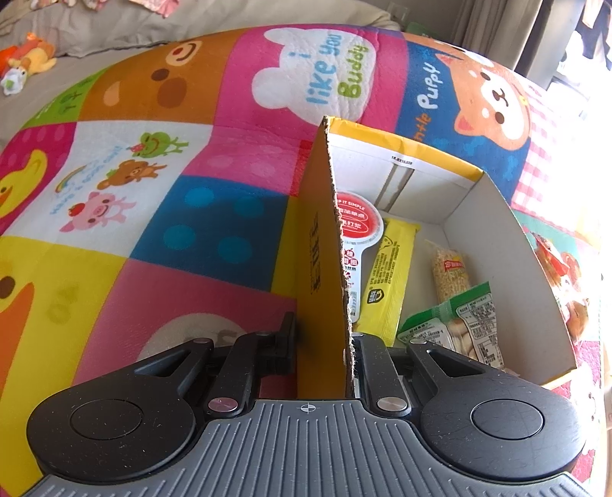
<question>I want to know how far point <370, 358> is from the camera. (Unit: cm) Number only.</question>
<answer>8.1</answer>
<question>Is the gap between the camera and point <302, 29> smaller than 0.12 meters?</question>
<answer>No</answer>
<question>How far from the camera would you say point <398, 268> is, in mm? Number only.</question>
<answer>190</answer>
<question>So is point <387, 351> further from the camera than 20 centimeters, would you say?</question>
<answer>No</answer>
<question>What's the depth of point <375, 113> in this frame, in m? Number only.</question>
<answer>0.281</answer>
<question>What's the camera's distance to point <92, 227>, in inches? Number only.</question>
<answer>7.0</answer>
